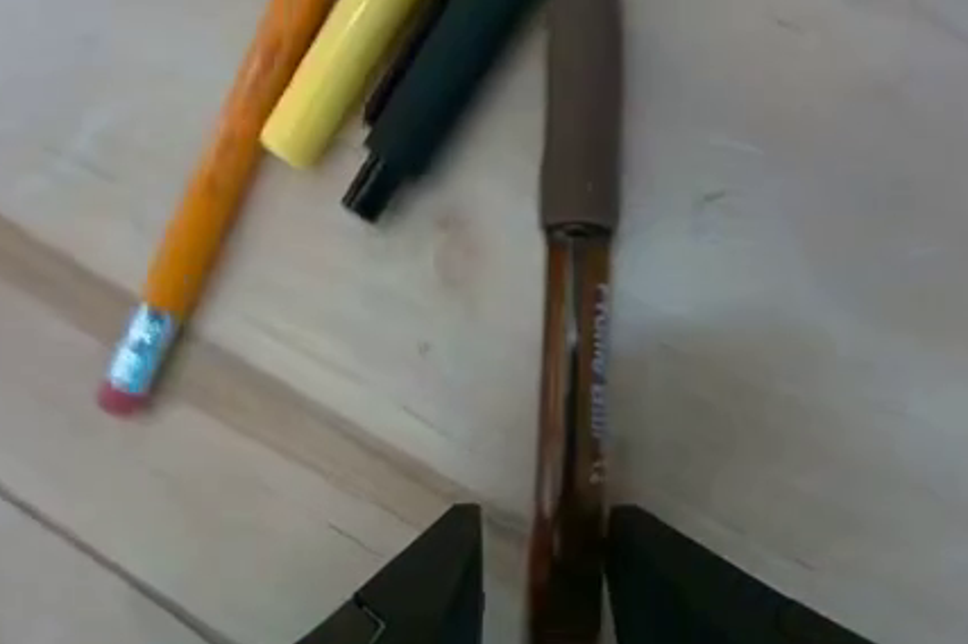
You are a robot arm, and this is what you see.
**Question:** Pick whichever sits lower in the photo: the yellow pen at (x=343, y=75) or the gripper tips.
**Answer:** The gripper tips.

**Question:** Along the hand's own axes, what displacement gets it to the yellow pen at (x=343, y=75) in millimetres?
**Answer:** Left by 31 mm, up by 65 mm, forward by 25 mm.

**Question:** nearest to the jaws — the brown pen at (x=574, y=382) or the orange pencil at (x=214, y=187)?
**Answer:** The brown pen.

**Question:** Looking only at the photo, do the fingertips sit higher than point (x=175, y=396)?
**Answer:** No.

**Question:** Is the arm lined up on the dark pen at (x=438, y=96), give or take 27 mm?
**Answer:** No.

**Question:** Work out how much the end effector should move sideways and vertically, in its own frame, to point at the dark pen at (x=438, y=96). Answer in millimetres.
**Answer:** Left by 16 mm, up by 62 mm.

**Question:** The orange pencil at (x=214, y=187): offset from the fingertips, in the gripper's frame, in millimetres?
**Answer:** Left by 53 mm, up by 49 mm, forward by 26 mm.

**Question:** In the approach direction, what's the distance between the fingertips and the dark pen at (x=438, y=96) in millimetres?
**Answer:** 22 mm.

